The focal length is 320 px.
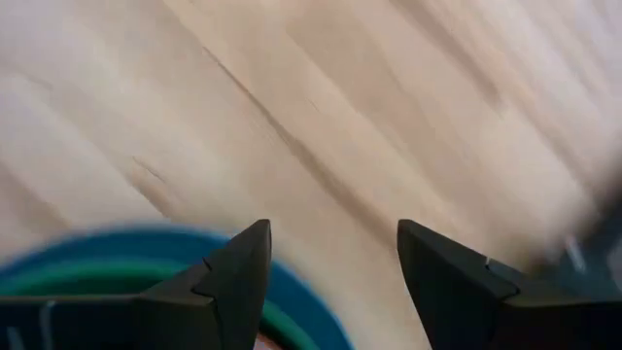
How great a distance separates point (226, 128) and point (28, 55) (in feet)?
0.401

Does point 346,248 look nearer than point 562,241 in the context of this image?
Yes

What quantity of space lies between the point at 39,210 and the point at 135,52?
11.1 centimetres

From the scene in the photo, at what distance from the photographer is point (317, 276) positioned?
0.212 m

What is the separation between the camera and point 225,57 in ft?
0.676

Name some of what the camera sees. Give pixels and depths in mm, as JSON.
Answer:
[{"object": "blue plate", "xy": [137, 244], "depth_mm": 188}]

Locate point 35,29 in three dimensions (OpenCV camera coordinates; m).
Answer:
(-0.164, -0.088, 0.187)

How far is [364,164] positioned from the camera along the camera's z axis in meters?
0.220

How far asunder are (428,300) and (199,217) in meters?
0.154

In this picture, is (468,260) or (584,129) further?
(584,129)

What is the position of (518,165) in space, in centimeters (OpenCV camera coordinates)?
(16.3, -0.8, 24.2)

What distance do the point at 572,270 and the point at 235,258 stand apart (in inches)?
10.87

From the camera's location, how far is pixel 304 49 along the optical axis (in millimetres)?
216

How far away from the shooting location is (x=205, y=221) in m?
0.200

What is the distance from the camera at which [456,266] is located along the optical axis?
7.2 centimetres

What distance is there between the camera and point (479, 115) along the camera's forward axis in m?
0.238

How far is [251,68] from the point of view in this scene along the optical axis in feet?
0.685

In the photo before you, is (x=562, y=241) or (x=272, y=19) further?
(x=562, y=241)
